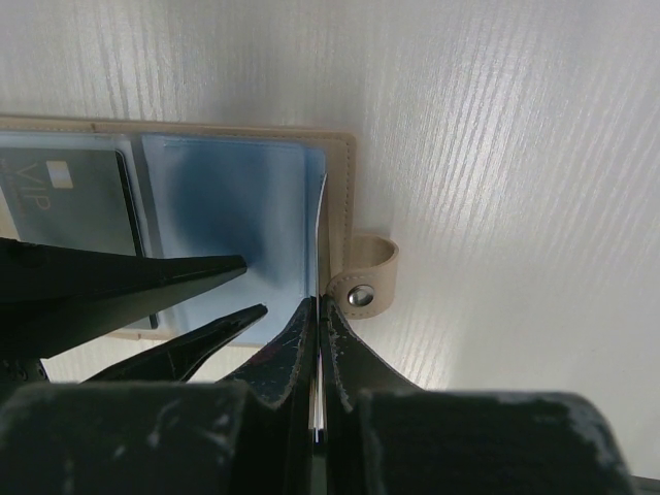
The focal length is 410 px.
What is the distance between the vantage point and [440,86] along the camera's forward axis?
0.140 metres

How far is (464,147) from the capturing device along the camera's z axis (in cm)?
14.8

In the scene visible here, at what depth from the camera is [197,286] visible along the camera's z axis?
0.486 ft

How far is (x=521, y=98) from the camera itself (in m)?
0.139

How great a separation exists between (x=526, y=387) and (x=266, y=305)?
0.431 feet

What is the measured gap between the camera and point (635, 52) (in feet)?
0.426

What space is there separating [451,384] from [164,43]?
0.192 metres

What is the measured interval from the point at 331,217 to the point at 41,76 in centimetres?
12.2

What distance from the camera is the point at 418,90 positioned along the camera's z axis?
141mm

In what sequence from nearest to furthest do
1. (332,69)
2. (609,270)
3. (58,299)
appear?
(58,299) → (332,69) → (609,270)

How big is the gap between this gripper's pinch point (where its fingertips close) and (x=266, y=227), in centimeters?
4.0

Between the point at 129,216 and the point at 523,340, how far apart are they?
0.181 metres

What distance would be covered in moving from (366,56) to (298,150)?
40mm

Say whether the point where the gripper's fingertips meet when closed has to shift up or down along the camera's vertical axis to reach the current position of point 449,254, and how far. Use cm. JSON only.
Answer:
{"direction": "up", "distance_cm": 1.9}

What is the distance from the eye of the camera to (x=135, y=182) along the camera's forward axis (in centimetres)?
16.1

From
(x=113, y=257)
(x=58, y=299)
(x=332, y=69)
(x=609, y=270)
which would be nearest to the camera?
(x=58, y=299)

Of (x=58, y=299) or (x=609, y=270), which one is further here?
(x=609, y=270)

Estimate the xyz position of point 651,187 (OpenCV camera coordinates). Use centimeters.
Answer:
(11.9, -2.4, 14.7)

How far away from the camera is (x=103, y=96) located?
5.99 inches

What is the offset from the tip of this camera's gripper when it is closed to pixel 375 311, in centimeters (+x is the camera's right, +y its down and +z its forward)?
(2.2, 0.4, 1.1)

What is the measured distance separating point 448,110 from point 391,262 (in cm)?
5.8

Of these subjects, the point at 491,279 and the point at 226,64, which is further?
the point at 491,279

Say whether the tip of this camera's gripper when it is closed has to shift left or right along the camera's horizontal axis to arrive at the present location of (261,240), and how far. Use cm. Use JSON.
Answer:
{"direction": "left", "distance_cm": 2.5}

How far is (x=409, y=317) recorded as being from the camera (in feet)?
0.601

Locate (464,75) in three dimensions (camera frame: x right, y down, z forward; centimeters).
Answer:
(4.6, -6.0, 13.7)

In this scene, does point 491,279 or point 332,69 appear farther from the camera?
point 491,279

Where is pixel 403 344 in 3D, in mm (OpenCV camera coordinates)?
(35, 44, 190)
